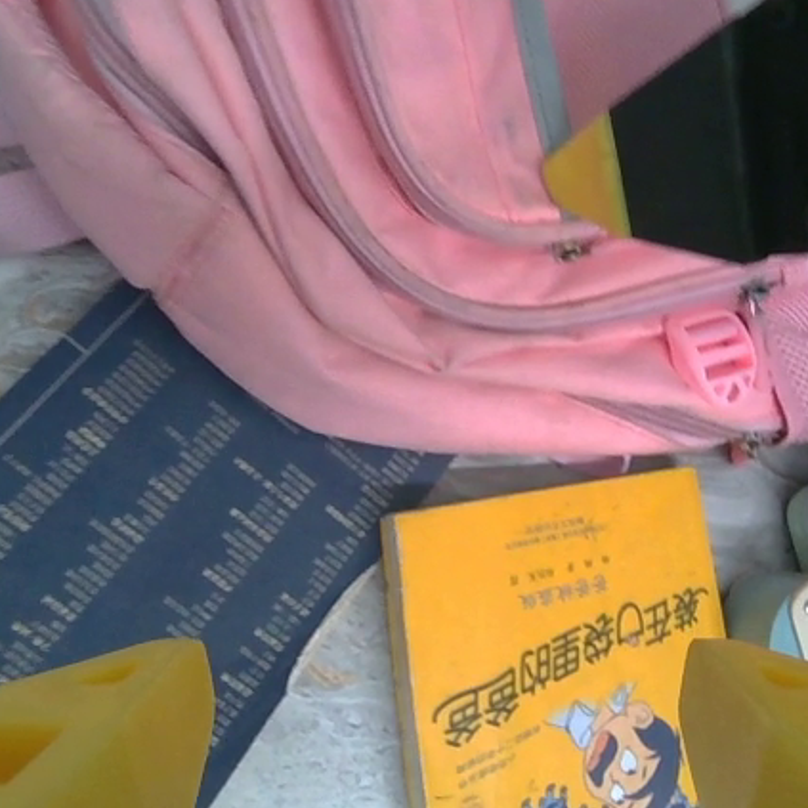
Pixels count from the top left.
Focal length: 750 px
From the camera's view, which side of the gripper is the yellow book not on, left or right?
(A) left (B) right
(A)
If the yellow book must leave the photo by the nearest side, which way does it travel, left or right?
(A) left (B) right
(B)
